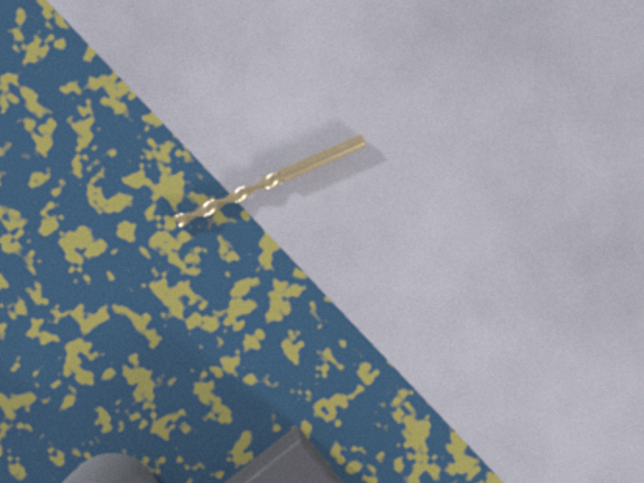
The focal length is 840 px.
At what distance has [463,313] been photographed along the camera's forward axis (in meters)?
0.267

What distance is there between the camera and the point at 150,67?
26.5 centimetres

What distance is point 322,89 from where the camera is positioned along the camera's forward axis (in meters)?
0.268

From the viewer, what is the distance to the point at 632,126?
0.274m

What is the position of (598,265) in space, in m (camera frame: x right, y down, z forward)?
(0.086, 0.008, 0.271)

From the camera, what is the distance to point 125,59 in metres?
0.265

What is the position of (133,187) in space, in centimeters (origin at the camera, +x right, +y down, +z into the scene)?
(-5.9, -1.7, 26.2)

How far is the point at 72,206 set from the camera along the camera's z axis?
0.261 m

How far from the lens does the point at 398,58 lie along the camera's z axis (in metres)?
0.270

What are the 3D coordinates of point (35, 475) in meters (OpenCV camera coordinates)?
(-0.090, 0.073, 0.255)

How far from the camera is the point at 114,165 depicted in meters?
0.262

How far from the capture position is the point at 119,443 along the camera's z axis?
258 millimetres
